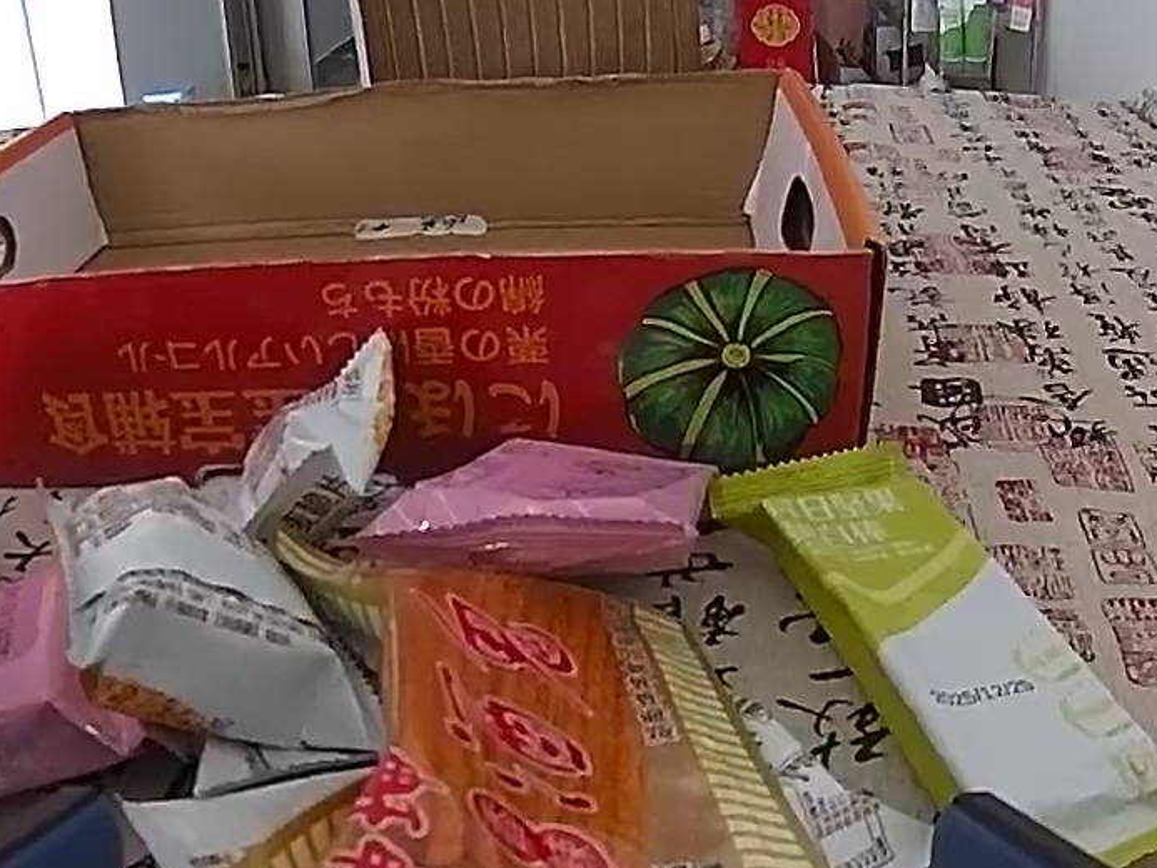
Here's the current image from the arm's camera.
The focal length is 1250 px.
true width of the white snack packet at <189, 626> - 0.045 metres.
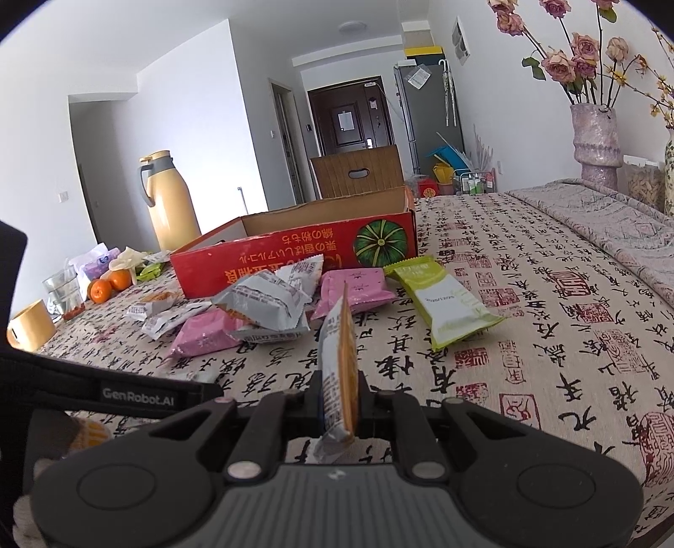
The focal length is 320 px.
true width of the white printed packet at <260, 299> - 0.061 metres.
